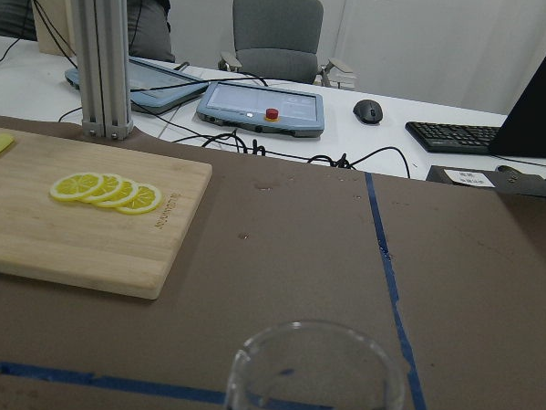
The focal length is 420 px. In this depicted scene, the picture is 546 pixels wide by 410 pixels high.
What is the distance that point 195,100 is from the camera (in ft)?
3.462

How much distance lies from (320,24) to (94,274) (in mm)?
1901

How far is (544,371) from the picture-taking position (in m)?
0.395

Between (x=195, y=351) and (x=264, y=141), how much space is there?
0.631 meters

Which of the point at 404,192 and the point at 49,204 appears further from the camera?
the point at 404,192

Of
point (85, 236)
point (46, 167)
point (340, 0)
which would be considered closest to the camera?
point (85, 236)

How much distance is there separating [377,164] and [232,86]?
0.441 metres

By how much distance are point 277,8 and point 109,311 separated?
6.003 ft

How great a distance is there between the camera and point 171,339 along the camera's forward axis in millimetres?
367

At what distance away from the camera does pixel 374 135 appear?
1040mm

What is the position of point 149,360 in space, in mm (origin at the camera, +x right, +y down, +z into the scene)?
(-101, 127, 348)

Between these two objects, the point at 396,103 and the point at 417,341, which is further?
the point at 396,103

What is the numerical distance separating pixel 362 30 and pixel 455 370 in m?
2.301

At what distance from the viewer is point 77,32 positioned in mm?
541

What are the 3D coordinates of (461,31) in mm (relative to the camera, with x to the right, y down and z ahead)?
(1052, -966, 2337)

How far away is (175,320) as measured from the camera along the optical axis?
15.11 inches

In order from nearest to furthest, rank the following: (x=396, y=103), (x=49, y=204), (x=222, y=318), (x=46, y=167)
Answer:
(x=222, y=318)
(x=49, y=204)
(x=46, y=167)
(x=396, y=103)

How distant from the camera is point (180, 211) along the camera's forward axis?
1.600 ft

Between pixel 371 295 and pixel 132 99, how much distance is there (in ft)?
2.399

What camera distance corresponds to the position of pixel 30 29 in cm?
135.8

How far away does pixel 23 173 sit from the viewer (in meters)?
0.504

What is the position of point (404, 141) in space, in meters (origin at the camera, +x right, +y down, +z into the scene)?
(0.322, -0.155, 1.034)
